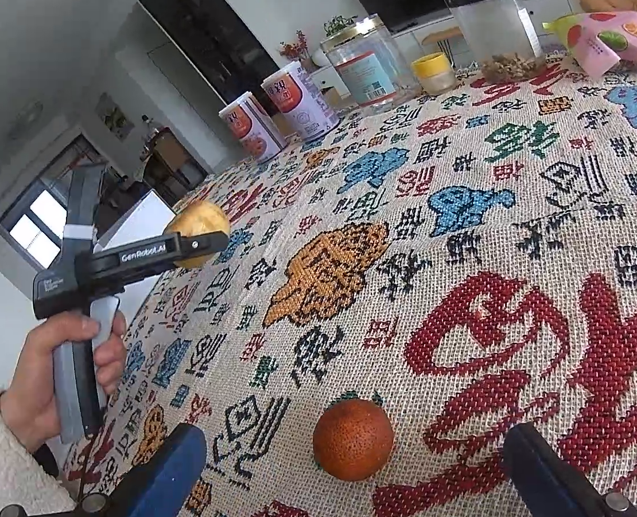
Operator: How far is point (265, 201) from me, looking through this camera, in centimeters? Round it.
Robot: 43 cm
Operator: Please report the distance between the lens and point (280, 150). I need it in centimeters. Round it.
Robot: 58 cm
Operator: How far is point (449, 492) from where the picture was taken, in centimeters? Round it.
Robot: 10 cm
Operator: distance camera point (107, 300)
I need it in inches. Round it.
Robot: 9 in
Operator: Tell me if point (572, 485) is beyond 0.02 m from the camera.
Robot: yes
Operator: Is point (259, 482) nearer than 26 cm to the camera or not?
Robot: yes
